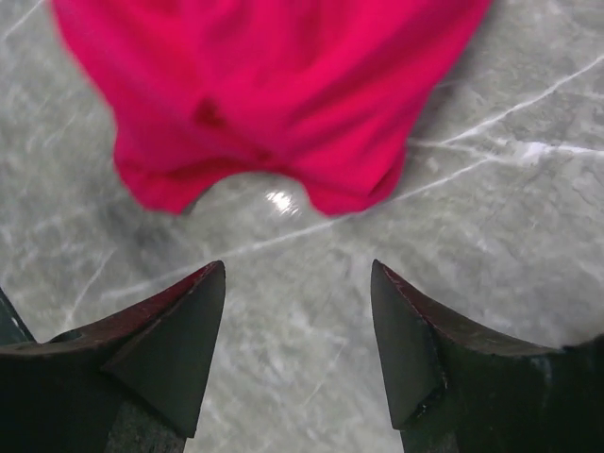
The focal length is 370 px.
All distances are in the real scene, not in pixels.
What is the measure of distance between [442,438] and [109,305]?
33.0 cm

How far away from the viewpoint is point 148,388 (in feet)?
0.26

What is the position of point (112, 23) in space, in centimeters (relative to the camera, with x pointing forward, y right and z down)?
(19.1, -10.2, -10.5)

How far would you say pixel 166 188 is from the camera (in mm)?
281

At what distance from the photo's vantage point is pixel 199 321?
0.376ft

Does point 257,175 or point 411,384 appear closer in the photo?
point 411,384

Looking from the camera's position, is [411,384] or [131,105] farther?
[131,105]

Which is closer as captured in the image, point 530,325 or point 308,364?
point 530,325

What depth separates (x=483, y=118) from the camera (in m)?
0.22

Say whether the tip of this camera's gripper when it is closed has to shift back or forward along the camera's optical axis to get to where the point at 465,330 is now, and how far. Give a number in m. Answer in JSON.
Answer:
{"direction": "back", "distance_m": 0.069}

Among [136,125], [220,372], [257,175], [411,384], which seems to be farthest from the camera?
[220,372]

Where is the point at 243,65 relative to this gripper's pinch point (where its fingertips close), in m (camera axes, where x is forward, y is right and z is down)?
(0.034, -0.027, -0.097)

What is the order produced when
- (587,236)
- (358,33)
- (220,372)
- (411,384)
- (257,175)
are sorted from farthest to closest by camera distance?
(220,372), (257,175), (587,236), (358,33), (411,384)

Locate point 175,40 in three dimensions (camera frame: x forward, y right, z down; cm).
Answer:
(18.8, -6.9, -9.4)

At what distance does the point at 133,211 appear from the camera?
0.31 metres

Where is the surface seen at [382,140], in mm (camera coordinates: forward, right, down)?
(200, 39, -45)

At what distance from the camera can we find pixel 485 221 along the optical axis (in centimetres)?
22.5

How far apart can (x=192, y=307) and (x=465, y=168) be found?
7.25 inches

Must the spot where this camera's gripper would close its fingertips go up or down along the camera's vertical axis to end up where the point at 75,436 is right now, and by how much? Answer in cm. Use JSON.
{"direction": "down", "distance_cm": 1.7}

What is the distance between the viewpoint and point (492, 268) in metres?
0.23

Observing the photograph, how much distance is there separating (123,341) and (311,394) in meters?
0.23

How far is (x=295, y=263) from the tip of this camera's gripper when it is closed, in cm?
11.9

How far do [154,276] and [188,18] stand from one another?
206mm

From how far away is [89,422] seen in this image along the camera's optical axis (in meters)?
0.06

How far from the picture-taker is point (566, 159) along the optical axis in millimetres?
208

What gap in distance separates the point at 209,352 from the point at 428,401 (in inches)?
3.10

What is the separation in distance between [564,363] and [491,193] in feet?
0.67
